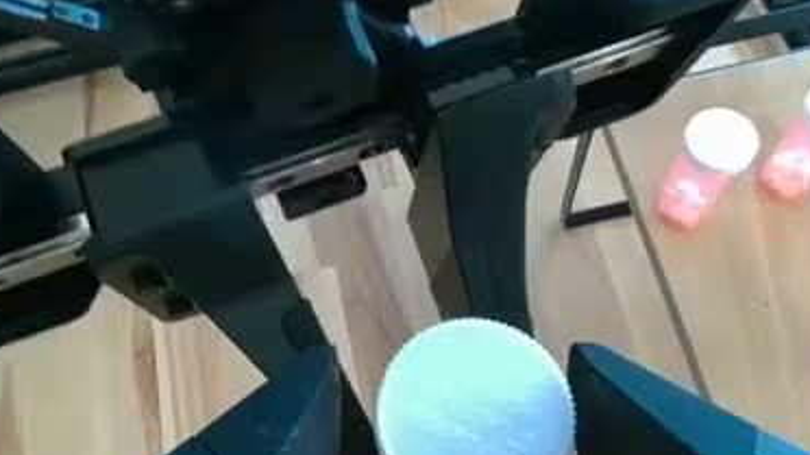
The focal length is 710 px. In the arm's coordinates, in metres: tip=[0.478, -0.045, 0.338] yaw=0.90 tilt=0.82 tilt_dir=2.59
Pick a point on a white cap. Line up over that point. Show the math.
White cap: pixel (477, 412)
Where the gripper would land: (467, 371)
Offset right in the picture ~ 0.001 m
Offset up in the picture ~ -0.009 m
Picture right, in the arm's axes = (cos(yaw), sin(yaw)) = (cos(0.90), sin(0.90)) = (0.622, 0.783)
Picture up, in the arm's axes = (-sin(yaw), cos(yaw)) = (-0.783, 0.622)
Move = offset right * picture right + offset up * picture up = 0.001 * (0.622, 0.783) + (-0.009) * (-0.783, 0.622) = (0.008, -0.005) m
Target = tip + move = (0.478, -0.045) + (0.008, -0.005) = (0.486, -0.050) m
Distance to move = sqrt(0.008**2 + (-0.005)**2) = 0.009 m
Lined up already (within 0.02 m)? 0.009 < 0.02, so yes
